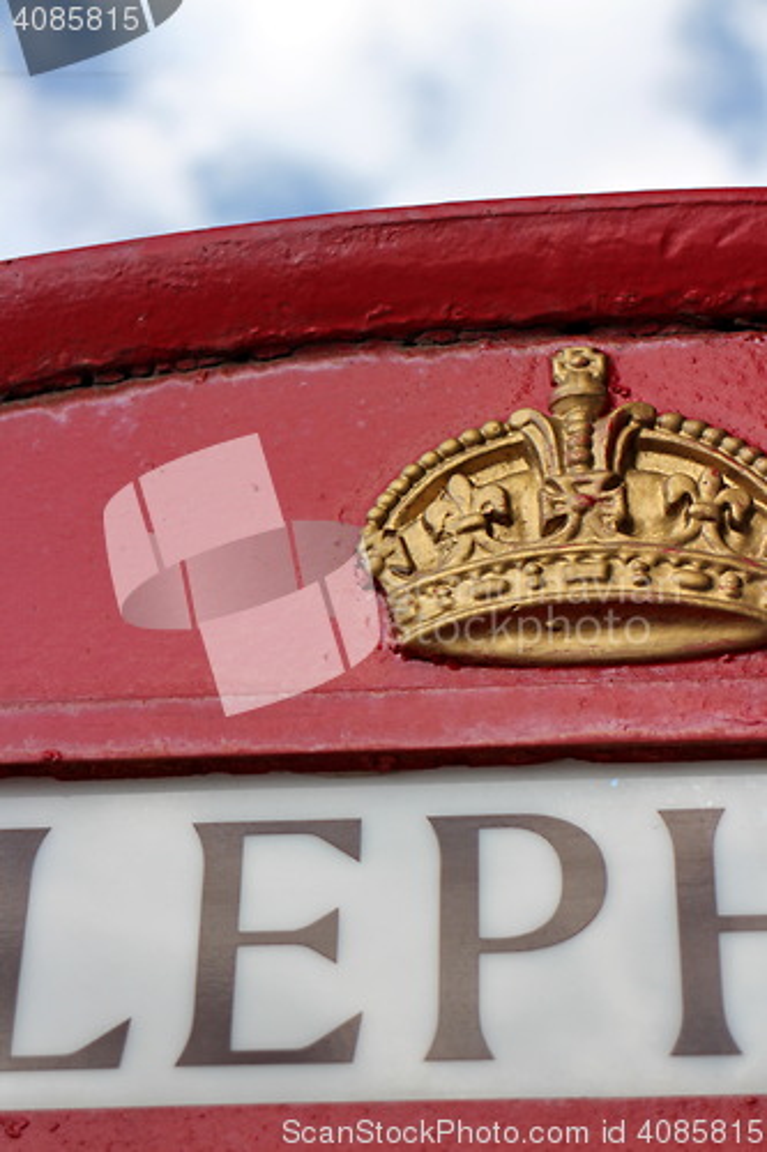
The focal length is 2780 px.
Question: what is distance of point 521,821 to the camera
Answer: Depth: 734 mm.

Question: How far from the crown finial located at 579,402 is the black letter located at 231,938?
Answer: I get 178 mm.

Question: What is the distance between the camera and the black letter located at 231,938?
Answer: Its depth is about 726 mm.

